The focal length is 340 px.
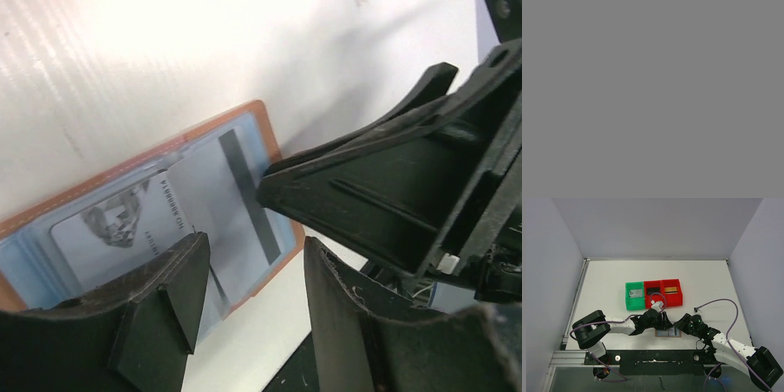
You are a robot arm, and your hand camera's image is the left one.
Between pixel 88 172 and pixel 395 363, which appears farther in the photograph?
pixel 88 172

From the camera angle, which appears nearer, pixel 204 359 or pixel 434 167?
pixel 434 167

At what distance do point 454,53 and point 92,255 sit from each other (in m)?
0.415

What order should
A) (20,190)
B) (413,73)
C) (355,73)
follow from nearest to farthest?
(20,190) < (355,73) < (413,73)

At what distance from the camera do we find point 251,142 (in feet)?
0.601

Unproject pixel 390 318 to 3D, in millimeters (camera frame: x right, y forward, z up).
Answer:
(24, 61, -22)

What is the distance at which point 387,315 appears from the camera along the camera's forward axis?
0.204 ft

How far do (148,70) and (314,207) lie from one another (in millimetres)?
96

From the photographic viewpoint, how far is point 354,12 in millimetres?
243

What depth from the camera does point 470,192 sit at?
0.403 feet

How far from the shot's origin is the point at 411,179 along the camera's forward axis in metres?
0.133

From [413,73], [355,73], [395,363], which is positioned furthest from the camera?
[413,73]

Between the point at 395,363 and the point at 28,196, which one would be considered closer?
the point at 395,363

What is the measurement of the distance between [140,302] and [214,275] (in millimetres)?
99

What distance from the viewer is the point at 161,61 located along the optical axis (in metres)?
0.153

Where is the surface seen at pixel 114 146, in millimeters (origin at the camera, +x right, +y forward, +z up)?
(-63, 143, 21)

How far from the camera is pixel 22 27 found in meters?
0.120

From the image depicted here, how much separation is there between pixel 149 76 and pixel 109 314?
0.119m

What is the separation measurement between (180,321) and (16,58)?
10.9cm

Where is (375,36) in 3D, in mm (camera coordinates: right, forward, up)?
(90, 263, 126)

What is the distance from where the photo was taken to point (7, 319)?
3.9cm

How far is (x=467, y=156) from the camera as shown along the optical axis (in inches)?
4.98

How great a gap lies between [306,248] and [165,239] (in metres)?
0.065
